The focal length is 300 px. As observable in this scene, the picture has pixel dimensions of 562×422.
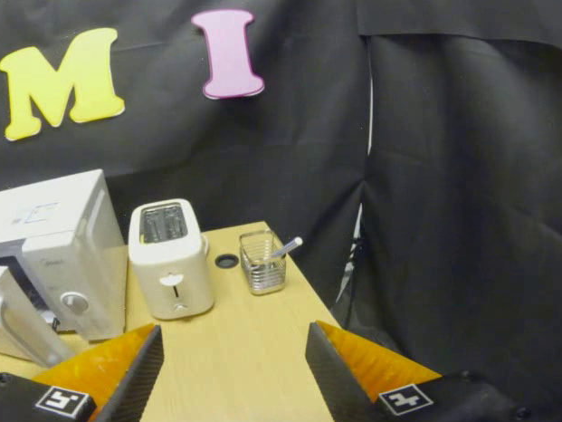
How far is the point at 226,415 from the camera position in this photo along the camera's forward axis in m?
0.31

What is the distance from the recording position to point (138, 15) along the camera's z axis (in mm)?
538

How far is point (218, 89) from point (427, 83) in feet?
1.84

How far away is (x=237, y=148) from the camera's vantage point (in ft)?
2.63

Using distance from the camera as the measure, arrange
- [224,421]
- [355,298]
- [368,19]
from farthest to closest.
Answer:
[355,298] > [368,19] > [224,421]

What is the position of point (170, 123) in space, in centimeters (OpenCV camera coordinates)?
(-28.7, -27.0, 70.4)

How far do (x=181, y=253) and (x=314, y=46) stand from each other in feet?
2.45

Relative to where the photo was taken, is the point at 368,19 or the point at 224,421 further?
the point at 368,19

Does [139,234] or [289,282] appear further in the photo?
[289,282]

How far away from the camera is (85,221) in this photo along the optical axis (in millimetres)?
368

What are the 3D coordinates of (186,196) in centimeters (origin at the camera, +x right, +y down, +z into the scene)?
(-27.1, -5.0, 80.7)

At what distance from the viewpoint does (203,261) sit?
0.47 metres

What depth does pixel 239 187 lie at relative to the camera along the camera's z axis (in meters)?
0.85

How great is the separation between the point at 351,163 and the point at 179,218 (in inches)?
25.10

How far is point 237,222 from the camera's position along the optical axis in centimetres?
90.2

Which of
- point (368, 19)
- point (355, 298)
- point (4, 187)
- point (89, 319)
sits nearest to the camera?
point (89, 319)

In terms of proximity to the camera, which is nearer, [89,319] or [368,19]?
[89,319]

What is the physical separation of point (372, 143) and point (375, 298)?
671 millimetres

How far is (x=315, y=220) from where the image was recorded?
3.319 ft

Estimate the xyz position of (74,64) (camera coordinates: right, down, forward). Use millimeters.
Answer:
(-519, -457, 529)

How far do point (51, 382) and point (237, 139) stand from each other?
31.06 inches

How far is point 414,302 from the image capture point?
852 mm

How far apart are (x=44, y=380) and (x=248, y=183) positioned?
816 mm
